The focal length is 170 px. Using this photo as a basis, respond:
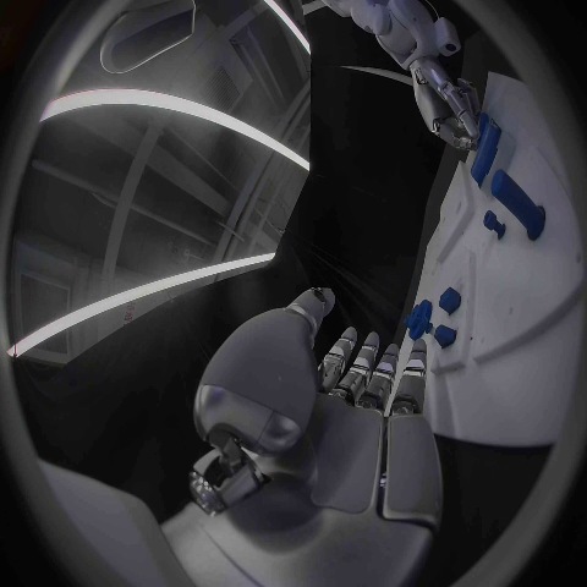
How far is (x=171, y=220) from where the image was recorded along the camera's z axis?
5.976 ft

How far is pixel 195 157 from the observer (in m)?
1.739

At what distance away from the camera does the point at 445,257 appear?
0.606ft

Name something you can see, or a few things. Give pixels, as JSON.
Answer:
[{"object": "block", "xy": [488, 147]}]
